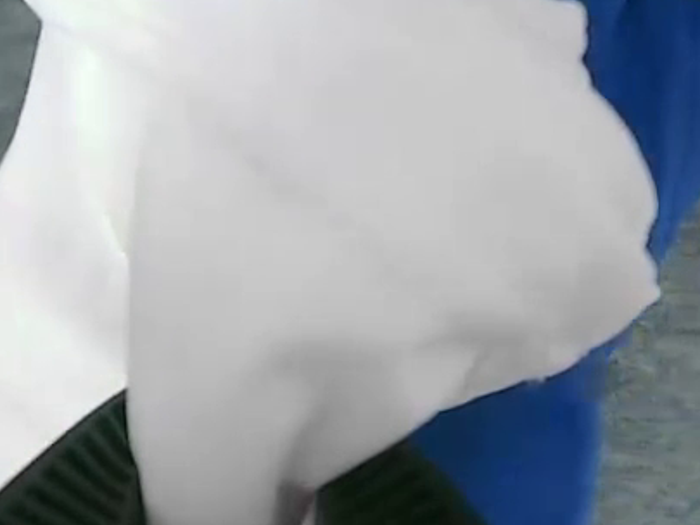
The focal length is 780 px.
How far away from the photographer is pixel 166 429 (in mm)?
109

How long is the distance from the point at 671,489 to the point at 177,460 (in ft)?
0.538

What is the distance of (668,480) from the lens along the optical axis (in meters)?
0.224

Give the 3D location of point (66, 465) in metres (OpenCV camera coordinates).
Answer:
(-0.036, 0.026, 0.099)

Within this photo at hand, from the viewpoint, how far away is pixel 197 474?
0.356ft

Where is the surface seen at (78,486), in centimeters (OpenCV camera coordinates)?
(-3.4, 2.8, 9.6)

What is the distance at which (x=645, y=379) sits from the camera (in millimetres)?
217

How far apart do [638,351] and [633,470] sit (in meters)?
0.034

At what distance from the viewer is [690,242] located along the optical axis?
0.210m

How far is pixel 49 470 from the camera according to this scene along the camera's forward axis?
0.318ft

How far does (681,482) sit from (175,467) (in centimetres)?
16.5

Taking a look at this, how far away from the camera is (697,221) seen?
0.686 feet

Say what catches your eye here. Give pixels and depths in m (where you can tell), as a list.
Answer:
- white shirt [291, 178]
- blue shirt [643, 90]: 0.168 m

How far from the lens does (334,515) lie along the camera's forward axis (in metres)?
0.099
